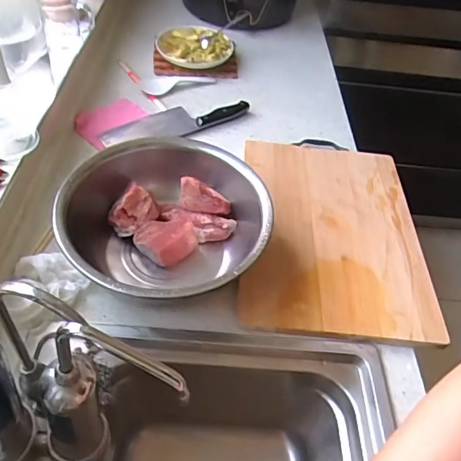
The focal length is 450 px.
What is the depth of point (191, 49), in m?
0.998
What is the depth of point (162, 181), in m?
0.567
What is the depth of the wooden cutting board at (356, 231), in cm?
71.3
